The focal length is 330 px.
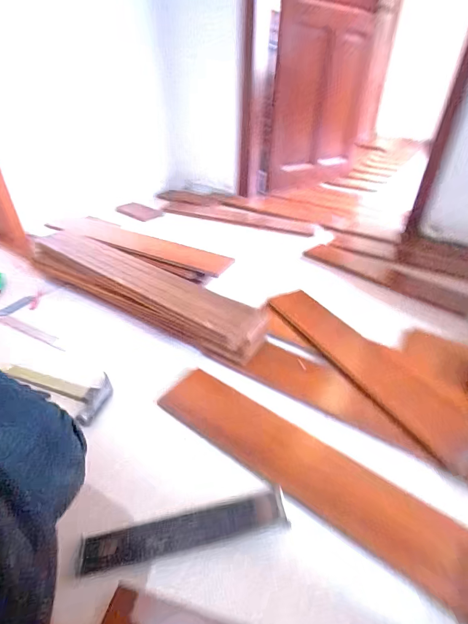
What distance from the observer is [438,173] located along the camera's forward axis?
4.735 ft

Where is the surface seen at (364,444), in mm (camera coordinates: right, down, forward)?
(258, 263, 657)

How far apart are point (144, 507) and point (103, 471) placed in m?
0.11

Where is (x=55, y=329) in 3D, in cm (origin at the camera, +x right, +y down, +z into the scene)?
(-51.7, 4.9, 95.8)

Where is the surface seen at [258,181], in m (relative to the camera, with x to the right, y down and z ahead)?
(0.161, -0.852, 2.153)

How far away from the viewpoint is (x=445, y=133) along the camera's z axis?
139.0 centimetres

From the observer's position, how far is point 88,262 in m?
1.01

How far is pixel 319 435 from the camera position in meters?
0.70

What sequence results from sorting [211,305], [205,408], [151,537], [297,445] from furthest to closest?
[211,305] → [205,408] → [297,445] → [151,537]

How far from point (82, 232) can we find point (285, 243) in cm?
89.9

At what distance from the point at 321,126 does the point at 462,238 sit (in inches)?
59.57

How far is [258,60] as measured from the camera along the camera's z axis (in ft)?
5.82

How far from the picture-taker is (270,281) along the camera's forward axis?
65.21 inches

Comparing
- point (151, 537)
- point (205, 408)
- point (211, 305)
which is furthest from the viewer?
point (211, 305)

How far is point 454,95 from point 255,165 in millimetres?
1130

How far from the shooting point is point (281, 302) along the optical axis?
105.7 cm

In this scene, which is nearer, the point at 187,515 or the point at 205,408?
the point at 187,515

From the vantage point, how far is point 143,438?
0.67 metres

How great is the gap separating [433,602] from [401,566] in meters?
0.06

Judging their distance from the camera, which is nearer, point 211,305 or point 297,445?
point 297,445

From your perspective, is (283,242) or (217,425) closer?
(217,425)

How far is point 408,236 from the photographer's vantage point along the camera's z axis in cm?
150.2

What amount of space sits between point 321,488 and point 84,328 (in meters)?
0.74
